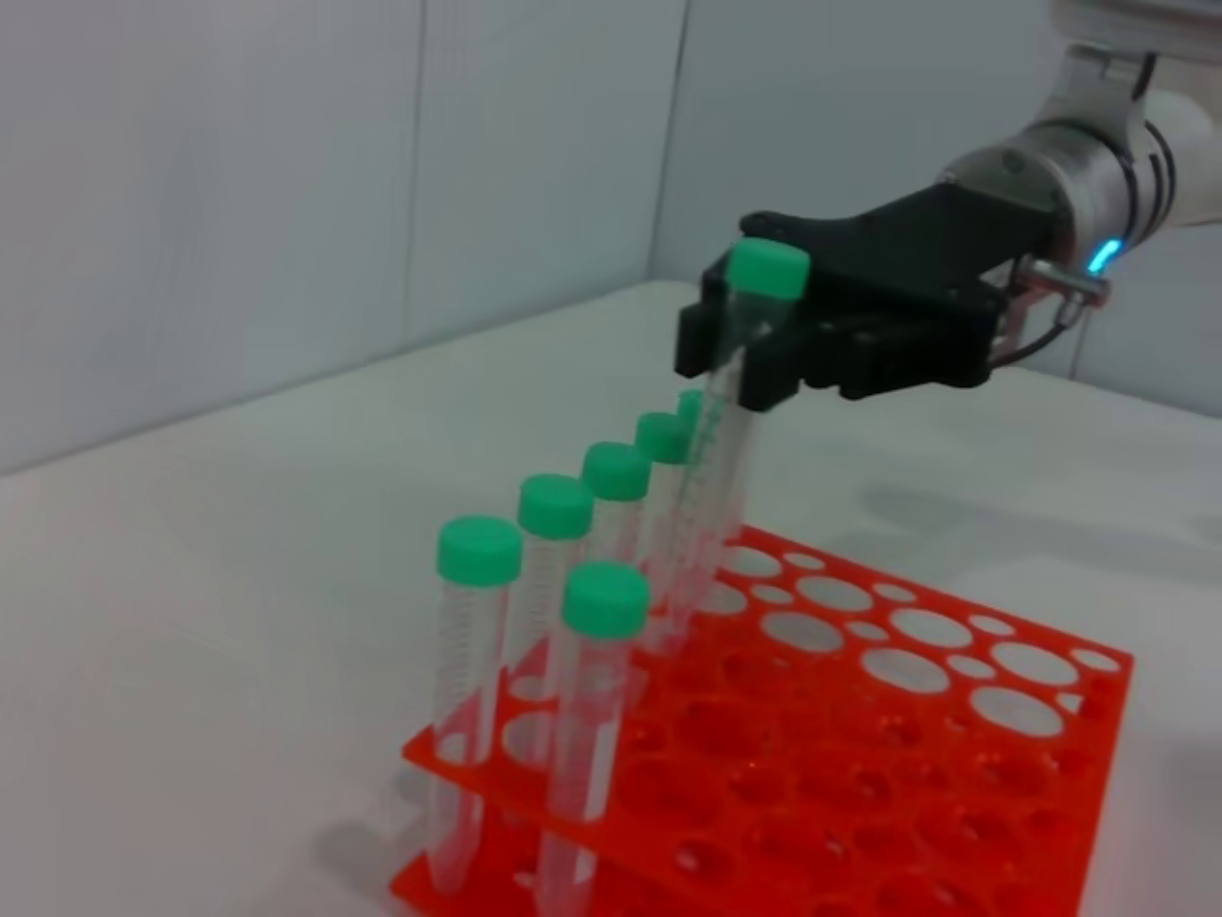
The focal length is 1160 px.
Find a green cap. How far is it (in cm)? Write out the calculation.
Position in the image: (478, 545)
Edge pixels: (438, 552), (522, 552)
Size in pixels = 522 - 438 = 84 px
Actual size ~ 2.1 cm
Depth = focal length * actual size / size in pixels = 1160 * 2.1 / 84 = 29.0 cm
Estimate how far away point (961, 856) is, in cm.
30.9
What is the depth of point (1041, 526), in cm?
66.7
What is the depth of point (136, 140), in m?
0.562
